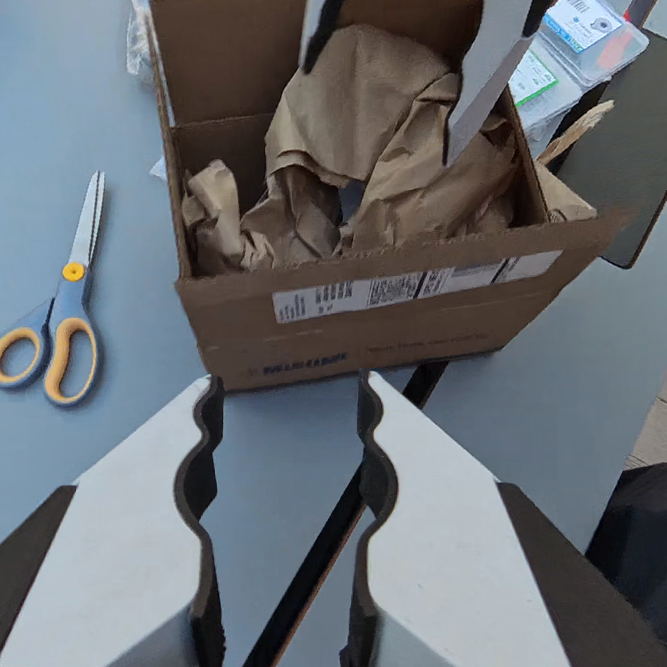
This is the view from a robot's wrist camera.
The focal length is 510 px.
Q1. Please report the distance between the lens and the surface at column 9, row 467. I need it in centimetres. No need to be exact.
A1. The depth is 35 centimetres.

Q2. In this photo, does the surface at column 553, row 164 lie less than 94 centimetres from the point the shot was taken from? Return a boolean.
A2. true

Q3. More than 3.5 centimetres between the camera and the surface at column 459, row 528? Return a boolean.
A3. true

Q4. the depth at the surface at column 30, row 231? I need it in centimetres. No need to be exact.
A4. Roughly 43 centimetres from the viewpoint.

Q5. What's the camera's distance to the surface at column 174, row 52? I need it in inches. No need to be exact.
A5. Approximately 13 inches.

